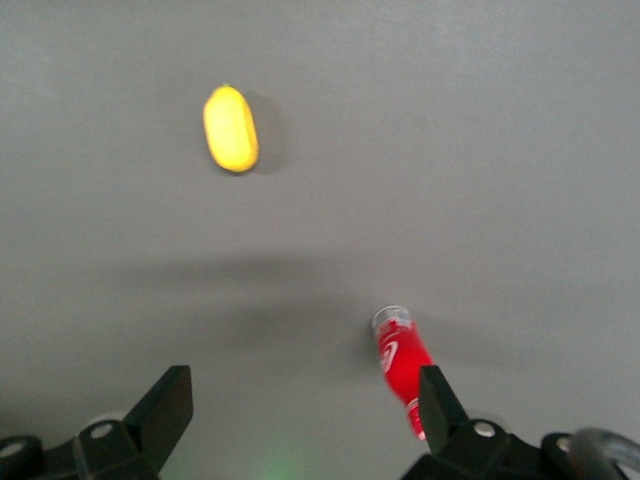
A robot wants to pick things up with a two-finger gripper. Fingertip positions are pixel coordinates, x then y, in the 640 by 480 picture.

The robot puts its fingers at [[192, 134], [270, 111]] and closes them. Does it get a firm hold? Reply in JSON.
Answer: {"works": true}

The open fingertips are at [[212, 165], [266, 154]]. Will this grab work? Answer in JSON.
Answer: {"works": true}

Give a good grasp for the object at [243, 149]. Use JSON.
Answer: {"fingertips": [[202, 135], [264, 126]]}

